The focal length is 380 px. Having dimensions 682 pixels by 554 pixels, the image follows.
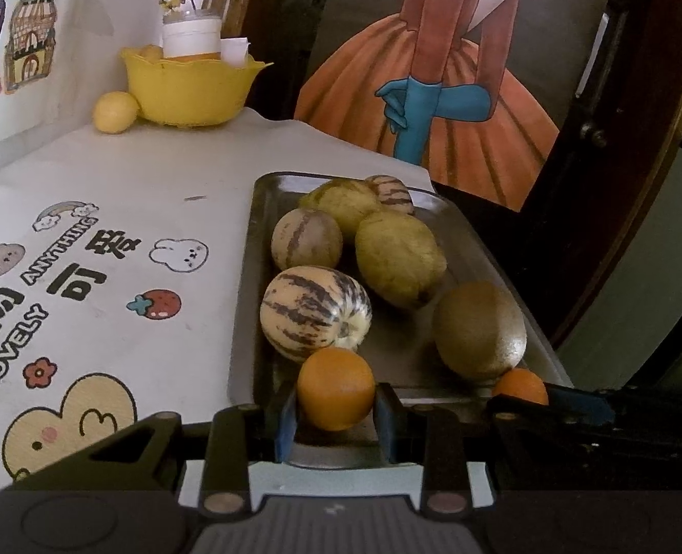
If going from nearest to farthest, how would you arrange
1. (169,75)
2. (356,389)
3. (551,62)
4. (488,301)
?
(356,389)
(488,301)
(169,75)
(551,62)

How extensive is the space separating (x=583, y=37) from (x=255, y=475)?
996 millimetres

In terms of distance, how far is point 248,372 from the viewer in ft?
0.536

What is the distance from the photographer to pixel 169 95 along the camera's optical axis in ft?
1.290

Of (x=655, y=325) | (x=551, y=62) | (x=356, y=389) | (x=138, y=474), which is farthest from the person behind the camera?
(x=551, y=62)

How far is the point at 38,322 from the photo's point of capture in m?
0.154

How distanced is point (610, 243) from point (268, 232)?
761mm

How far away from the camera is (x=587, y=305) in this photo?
728mm

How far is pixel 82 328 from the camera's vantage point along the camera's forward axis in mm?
164

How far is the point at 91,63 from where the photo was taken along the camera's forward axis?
351 mm

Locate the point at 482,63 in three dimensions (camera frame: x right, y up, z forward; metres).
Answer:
(0.305, 0.465, 0.688)

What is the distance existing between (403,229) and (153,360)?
16.1 centimetres

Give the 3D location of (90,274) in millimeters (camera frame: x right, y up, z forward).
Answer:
(-153, 4, 196)

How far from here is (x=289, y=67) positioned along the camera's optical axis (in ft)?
2.380

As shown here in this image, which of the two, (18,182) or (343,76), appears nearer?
(18,182)

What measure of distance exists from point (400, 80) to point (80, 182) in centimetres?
66.7

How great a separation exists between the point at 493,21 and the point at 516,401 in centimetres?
80.5

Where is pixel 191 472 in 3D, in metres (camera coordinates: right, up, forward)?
(-0.058, -0.075, 0.125)

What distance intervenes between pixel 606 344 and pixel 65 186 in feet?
3.006

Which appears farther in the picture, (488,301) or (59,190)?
(59,190)

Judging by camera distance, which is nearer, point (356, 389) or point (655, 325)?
point (356, 389)

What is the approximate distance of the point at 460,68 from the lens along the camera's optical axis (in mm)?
701

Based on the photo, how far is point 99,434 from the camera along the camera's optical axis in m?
0.124
